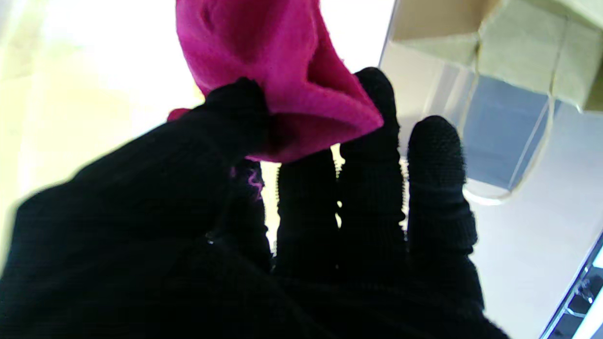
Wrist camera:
Q: distance between pixel 445,213 and pixel 517,183?
(a) 105.4 cm
(b) 57.9 cm
Answer: (b) 57.9 cm
What distance separates pixel 445,213 from the camera?
(a) 5.6 cm
(b) 3.1 cm
(c) 10.0 cm
(d) 1.7 cm
Answer: (c) 10.0 cm
From the camera's point of view, which is nearer: pixel 601,76 or pixel 524,106?
(a) pixel 601,76
(b) pixel 524,106
Answer: (a) pixel 601,76
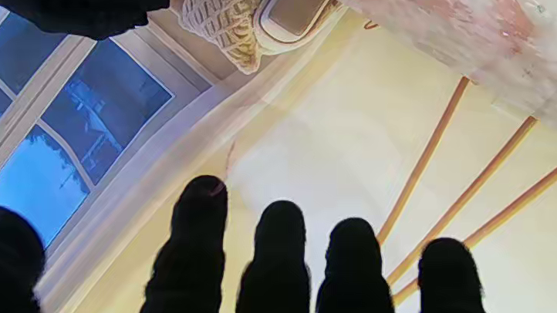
Q: distance between pixel 481,245 and pixel 173,115?
(a) 120.6 cm
(b) 49.9 cm
(c) 77.6 cm
(d) 187.5 cm
Answer: (b) 49.9 cm
What distance separates pixel 393,37 from the camera?
(a) 66.5 cm
(b) 38.3 cm
Answer: (a) 66.5 cm
From the camera's point of view, which is nearer: pixel 173,115 or pixel 59,10?
(a) pixel 173,115
(b) pixel 59,10
Answer: (b) pixel 59,10
